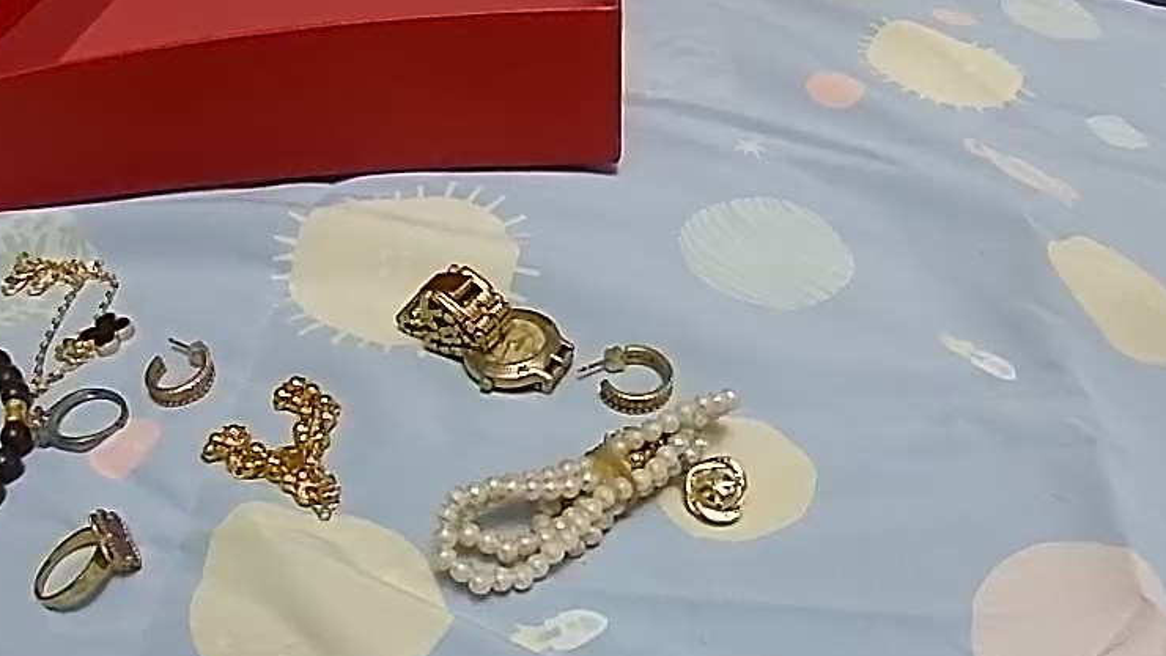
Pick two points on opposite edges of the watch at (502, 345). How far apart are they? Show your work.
Real size ~ 3.9 cm
Opposite edges: (422, 286), (558, 386)
Size in pixels = sqrt((558 - 422)**2 + (386 - 286)**2) = 169 px
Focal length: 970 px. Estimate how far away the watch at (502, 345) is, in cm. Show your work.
Distance from the camera = focal length * real size / size in pixels = 970 * 3.9 / 169 = 22.4 cm
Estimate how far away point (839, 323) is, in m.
0.230
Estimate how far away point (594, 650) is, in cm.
17.3
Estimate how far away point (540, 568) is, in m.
0.182
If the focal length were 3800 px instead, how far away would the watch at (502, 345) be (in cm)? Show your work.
Distance from the camera = focal length * real size / size in pixels = 3800 * 3.9 / 169 = 87.7 cm
